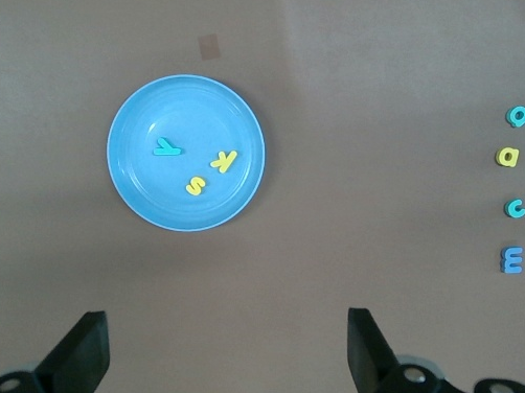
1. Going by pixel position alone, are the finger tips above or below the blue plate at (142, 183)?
Below.
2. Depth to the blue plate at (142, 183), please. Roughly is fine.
About 53 cm.
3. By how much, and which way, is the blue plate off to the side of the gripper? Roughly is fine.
14 cm to the left.
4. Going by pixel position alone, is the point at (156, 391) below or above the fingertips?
Below.
